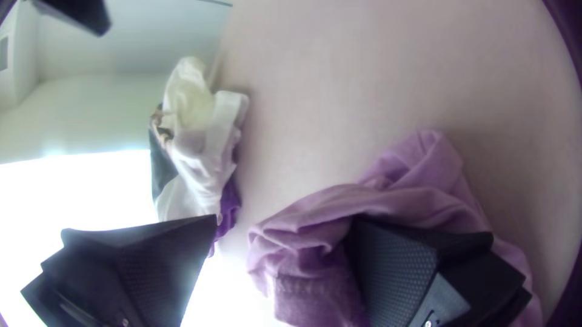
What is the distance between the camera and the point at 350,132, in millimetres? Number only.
144
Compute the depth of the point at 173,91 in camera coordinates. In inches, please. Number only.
13.4
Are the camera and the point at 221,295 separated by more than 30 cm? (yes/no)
Yes.
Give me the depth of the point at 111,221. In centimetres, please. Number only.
51.3
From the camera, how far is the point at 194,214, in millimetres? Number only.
279
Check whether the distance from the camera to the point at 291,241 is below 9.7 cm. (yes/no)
Yes.
